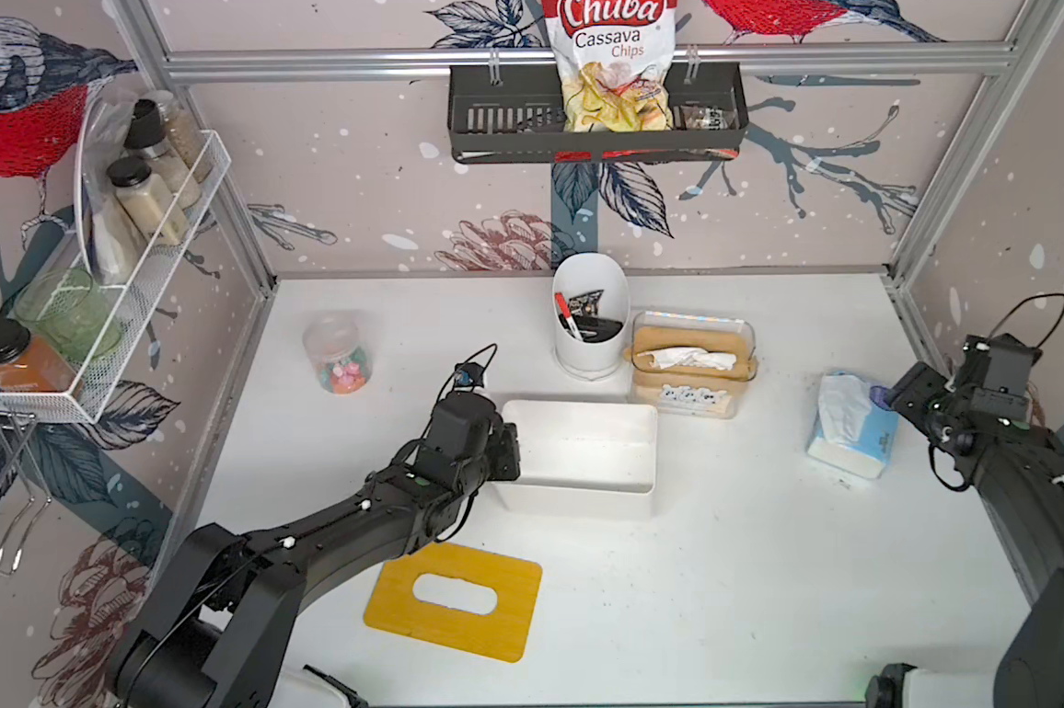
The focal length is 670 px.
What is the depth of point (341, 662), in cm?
81.8
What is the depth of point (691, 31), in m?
0.949
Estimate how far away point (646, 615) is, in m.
0.851
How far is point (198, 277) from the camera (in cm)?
109.3
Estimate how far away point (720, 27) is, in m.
0.952
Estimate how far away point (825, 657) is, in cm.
81.8
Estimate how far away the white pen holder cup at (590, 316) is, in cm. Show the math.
True size ≈ 20.4 cm
Edge pixels: (590, 252), (590, 380)
Size in pixels = 380 - 252 = 128 px
Depth = focal length × true size / size in pixels = 670 × 20.4 / 128 = 106.8 cm
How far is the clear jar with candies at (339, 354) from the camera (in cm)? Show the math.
True size ≈ 14.0 cm
Edge pixels: (321, 313), (357, 394)
Size in pixels = √((357 - 321)² + (394 - 313)²) = 89 px
Depth = focal length × true size / size in pixels = 670 × 14.0 / 89 = 105.4 cm
